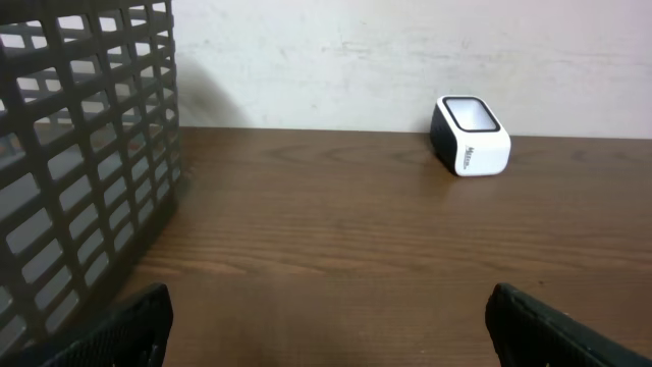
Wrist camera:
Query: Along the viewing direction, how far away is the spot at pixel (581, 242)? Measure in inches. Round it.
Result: It's 15 inches away.
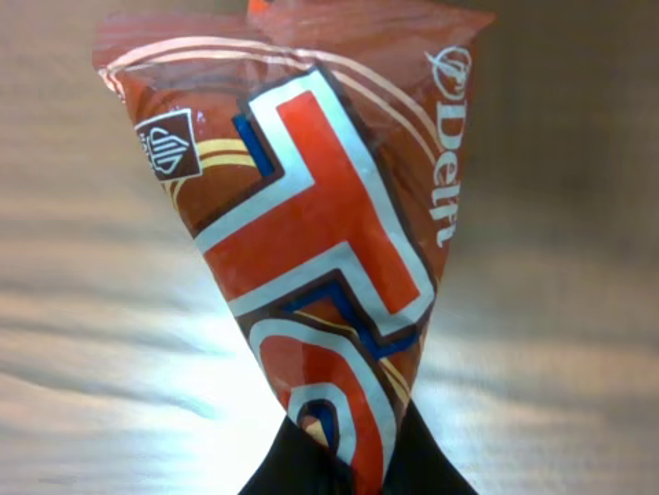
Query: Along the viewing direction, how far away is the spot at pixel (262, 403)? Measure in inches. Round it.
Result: It's 5 inches away.
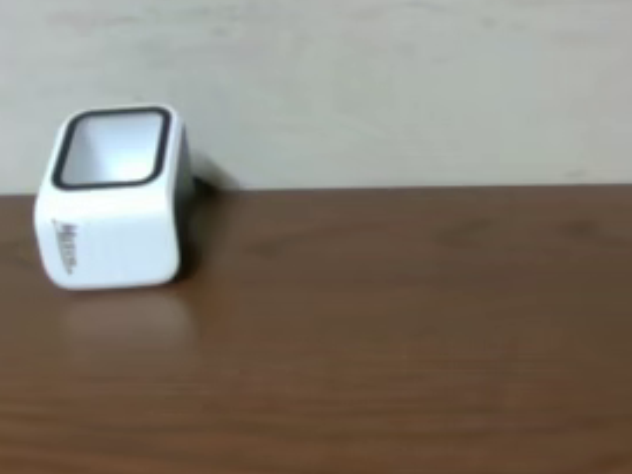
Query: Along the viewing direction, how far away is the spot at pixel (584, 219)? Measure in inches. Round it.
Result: It's 21 inches away.
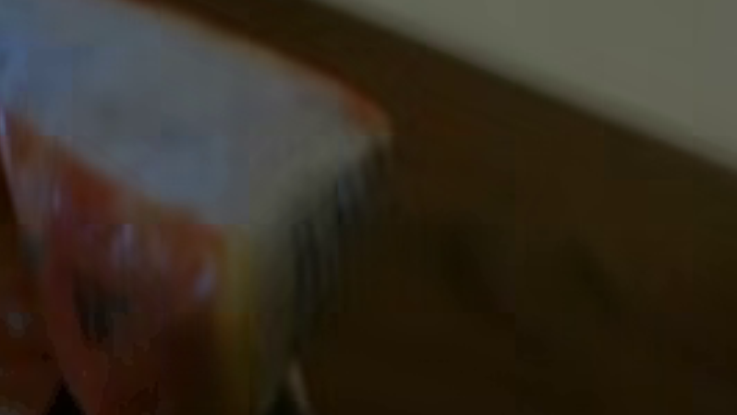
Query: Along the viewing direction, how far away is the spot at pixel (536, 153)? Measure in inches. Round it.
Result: It's 15 inches away.
